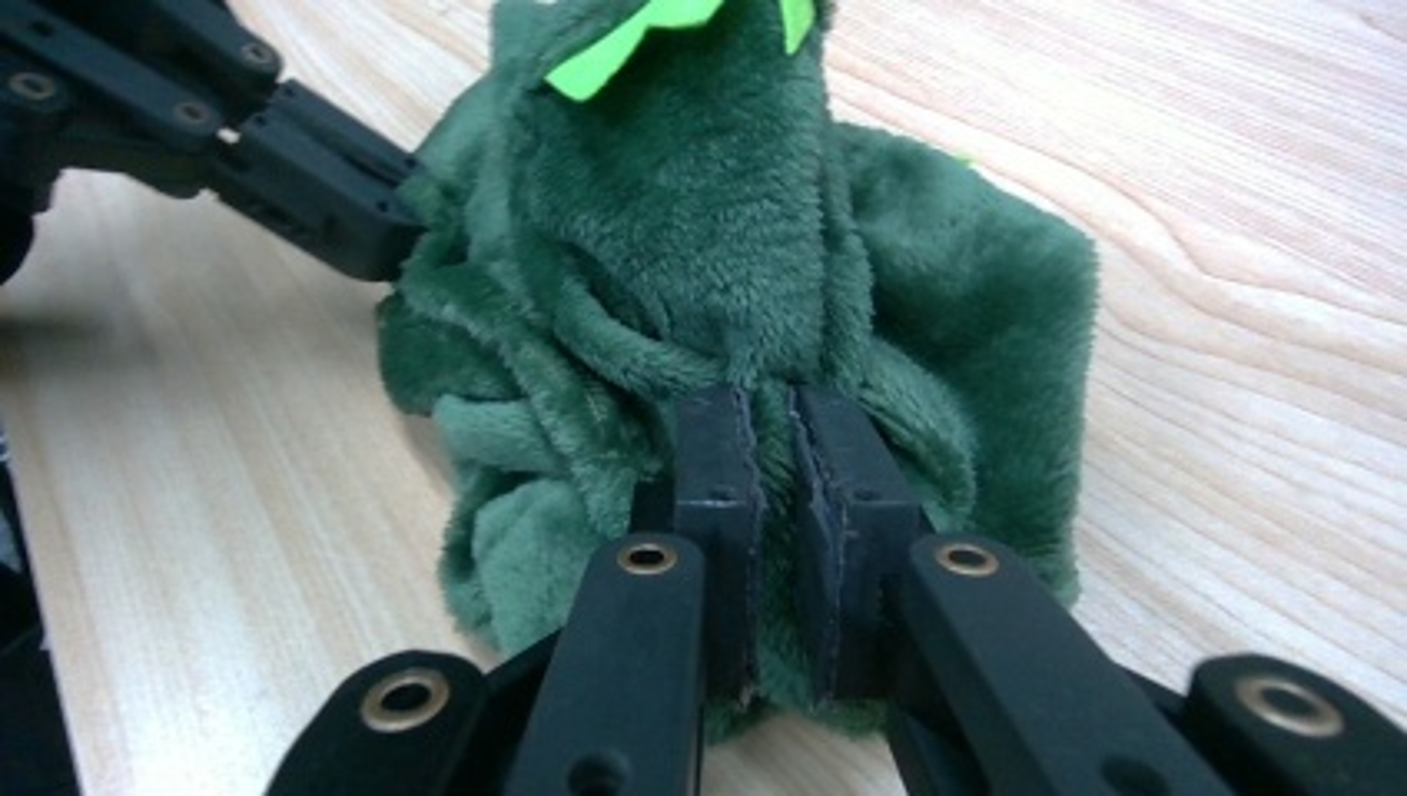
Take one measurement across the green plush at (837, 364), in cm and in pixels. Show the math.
True size ≈ 13.9 cm
Endpoints: (384, 332), (1083, 382)
Size in the image = sqrt((1083 - 384)^2 + (382 - 332)^2) = 701 px
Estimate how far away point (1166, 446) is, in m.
0.143
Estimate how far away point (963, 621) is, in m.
0.059
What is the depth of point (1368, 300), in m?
0.153
